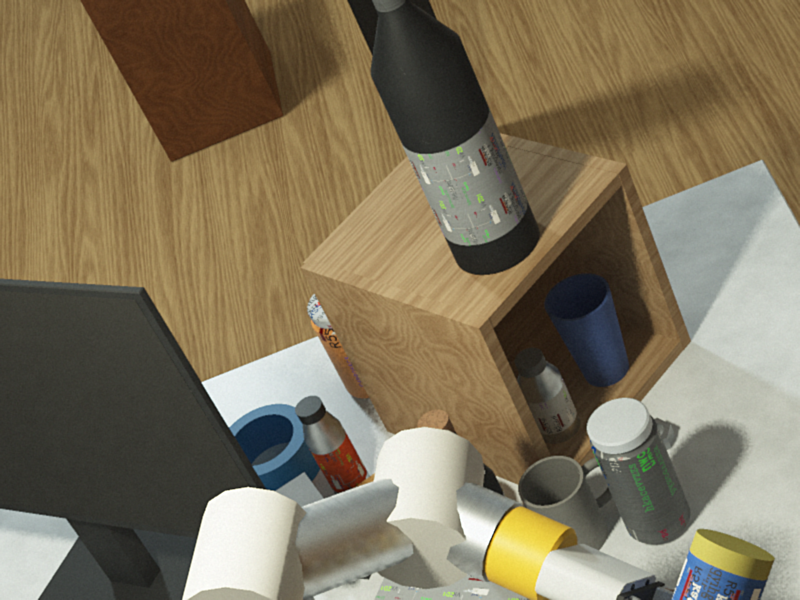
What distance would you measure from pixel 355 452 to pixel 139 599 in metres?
0.28

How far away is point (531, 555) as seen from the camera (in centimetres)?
140.1

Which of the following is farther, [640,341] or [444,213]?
[640,341]

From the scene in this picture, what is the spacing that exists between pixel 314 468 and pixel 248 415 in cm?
10.4

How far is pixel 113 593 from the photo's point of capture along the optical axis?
6.725ft

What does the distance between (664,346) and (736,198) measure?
0.819 feet

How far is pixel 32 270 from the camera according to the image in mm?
3937

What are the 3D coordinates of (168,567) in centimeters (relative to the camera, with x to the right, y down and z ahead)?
(-25.0, 28.9, 204.9)

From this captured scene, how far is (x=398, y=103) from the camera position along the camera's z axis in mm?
1700

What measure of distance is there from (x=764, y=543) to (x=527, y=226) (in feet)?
1.23

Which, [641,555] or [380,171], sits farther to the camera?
[380,171]

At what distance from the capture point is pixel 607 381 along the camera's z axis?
2.00 meters

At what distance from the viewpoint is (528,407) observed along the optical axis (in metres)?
1.85

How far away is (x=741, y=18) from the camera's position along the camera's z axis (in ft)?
12.10

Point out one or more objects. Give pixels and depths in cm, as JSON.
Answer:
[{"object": "cup", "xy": [589, 327], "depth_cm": 193.7}, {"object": "jar", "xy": [638, 471], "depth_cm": 176.9}]

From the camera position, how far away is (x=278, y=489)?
6.619 ft

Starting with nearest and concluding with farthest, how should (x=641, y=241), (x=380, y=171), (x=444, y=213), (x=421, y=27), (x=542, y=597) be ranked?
(x=542, y=597) → (x=421, y=27) → (x=444, y=213) → (x=641, y=241) → (x=380, y=171)

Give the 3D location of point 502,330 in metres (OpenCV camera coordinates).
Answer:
(0.115, 0.034, 2.128)
